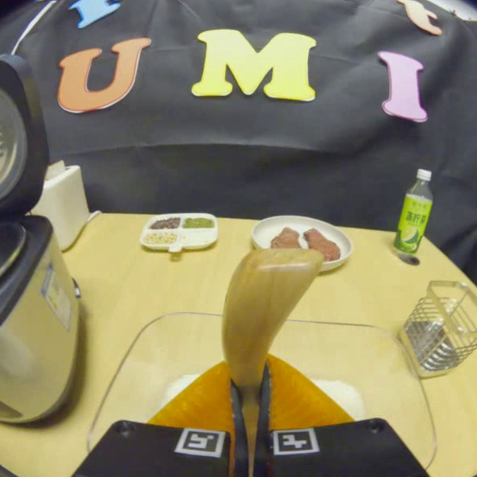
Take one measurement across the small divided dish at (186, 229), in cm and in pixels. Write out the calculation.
Physical size ≈ 16.5 cm
Edge pixels: (140, 234), (217, 230)
Size in pixels = √((217 − 140)² + (234 − 230)²) = 77 px
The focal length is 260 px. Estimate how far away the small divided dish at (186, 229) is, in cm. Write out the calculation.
Distance from the camera = focal length × physical size / size in pixels = 260 × 16.5 / 77 = 55.7 cm
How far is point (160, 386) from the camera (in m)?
0.236
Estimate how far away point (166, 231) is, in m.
0.523
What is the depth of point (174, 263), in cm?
44.4
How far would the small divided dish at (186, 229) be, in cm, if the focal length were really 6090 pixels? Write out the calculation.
Distance from the camera = focal length × physical size / size in pixels = 6090 × 16.5 / 77 = 1305.0 cm
